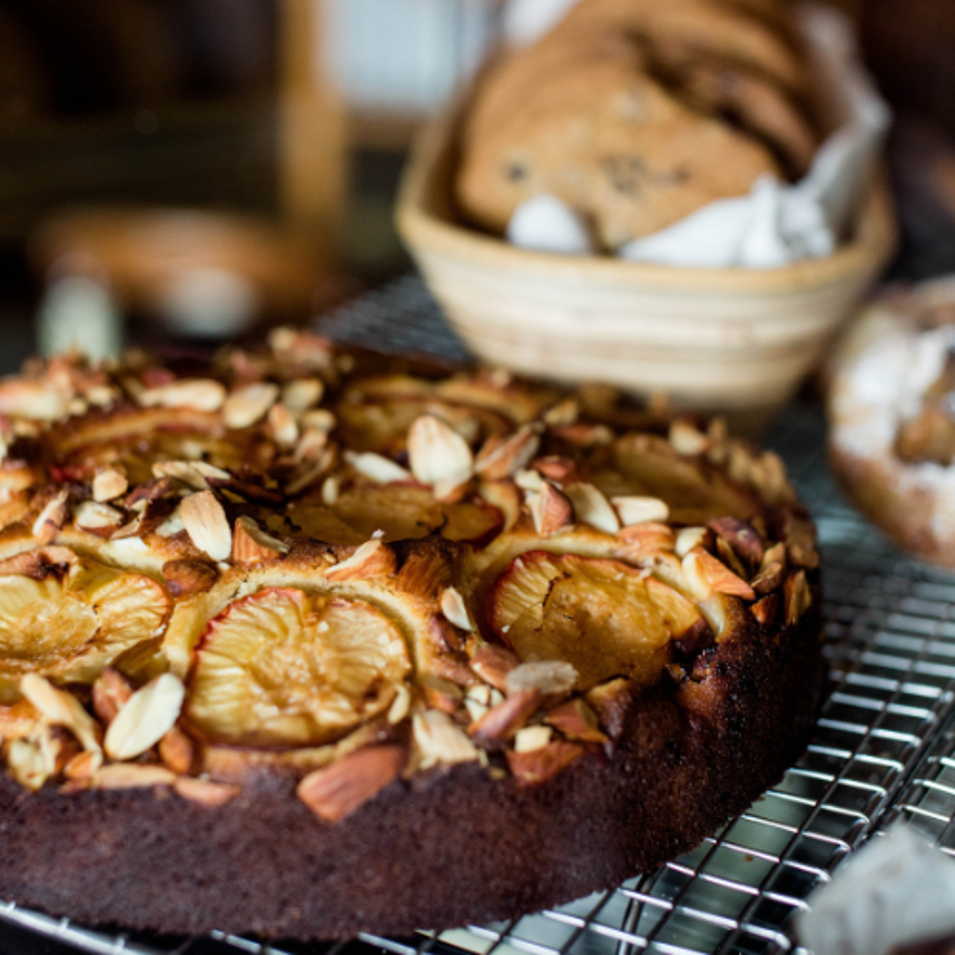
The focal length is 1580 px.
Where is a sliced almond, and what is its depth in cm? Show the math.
Position in the image: (350, 782)
Endpoints: (306, 805), (405, 753)
Span in pixels = √((405 - 306)² + (805 - 753)²) = 112 px
Actual span ≈ 2.3 cm
Depth = focal length × actual span / span in pixels = 1580 × 2.3 / 112 = 32.4 cm
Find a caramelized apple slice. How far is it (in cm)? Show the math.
Position in the image: (293, 669)
Endpoints: (190, 690), (405, 648)
Span in pixels = √((405 - 190)² + (690 - 648)²) = 219 px
Actual span ≈ 4.7 cm
Depth = focal length × actual span / span in pixels = 1580 × 4.7 / 219 = 33.9 cm
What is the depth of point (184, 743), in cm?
32.7
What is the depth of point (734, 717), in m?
0.366
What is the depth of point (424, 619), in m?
0.354
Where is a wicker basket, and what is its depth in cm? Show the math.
Position in the image: (635, 302)
Endpoints: (417, 260), (829, 337)
Span in pixels = √((829 - 417)² + (337 - 260)²) = 419 px
Actual span ≈ 13.1 cm
Depth = focal length × actual span / span in pixels = 1580 × 13.1 / 419 = 49.4 cm
